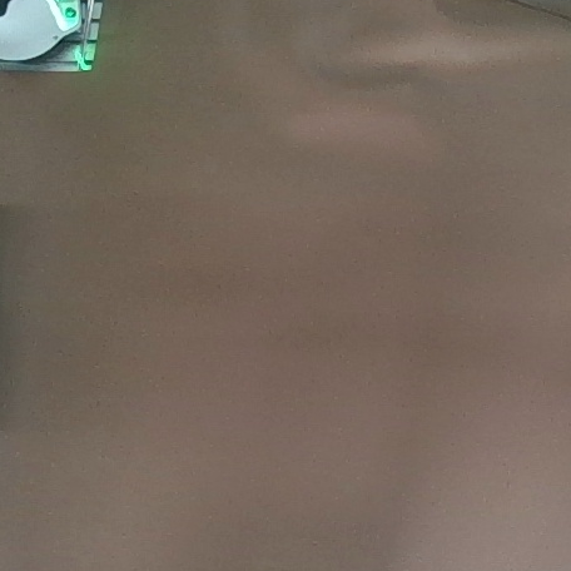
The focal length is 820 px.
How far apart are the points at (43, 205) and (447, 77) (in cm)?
62.7
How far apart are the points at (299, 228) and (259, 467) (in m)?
0.35
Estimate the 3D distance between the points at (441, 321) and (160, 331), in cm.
38.3
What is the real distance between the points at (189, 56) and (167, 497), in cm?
67.3
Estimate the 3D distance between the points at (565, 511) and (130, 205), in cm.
73.3
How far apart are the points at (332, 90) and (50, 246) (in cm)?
46.7
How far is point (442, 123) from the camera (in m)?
1.21
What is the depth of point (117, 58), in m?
1.25
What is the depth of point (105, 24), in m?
1.28
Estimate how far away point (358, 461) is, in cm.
105.9
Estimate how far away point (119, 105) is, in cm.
122.6
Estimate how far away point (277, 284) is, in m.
1.14
